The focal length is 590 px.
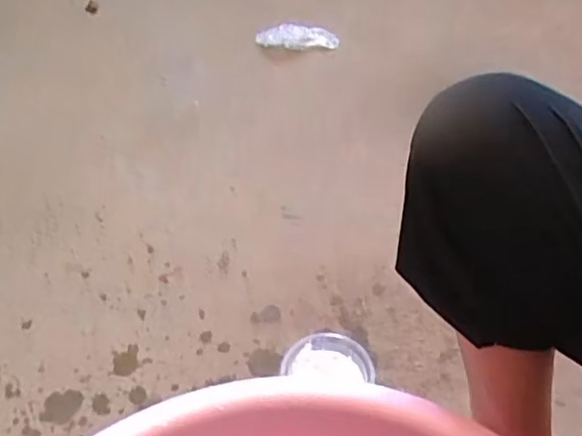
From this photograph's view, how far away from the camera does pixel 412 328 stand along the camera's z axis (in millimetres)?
804

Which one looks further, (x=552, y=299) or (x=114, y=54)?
(x=114, y=54)

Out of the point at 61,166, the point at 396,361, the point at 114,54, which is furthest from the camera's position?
the point at 114,54

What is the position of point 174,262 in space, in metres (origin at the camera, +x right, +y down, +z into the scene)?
(-0.170, 0.065, 0.881)

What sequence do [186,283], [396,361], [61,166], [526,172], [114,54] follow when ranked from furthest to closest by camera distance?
[114,54]
[61,166]
[186,283]
[396,361]
[526,172]

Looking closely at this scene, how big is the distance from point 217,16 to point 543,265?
0.880 meters

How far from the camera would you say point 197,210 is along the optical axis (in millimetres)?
939

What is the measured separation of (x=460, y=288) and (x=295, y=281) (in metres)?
0.409

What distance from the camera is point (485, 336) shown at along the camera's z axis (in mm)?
469

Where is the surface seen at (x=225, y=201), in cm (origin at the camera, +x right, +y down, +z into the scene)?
(-10.3, -2.6, 94.9)

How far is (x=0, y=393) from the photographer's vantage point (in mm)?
753

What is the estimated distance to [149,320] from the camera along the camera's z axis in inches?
32.16

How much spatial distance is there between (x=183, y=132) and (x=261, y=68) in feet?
0.697

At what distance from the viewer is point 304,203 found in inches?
37.84

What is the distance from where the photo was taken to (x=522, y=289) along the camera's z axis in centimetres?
43.9

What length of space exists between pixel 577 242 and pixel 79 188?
77.9 centimetres

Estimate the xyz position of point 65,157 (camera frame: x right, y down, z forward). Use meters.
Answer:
(-0.376, -0.102, 1.016)

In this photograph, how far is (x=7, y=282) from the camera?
85.2cm

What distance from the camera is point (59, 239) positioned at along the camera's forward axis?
907mm

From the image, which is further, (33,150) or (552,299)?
(33,150)

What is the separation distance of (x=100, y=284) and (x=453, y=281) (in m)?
0.563

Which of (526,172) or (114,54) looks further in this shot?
(114,54)

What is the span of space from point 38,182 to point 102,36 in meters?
0.370
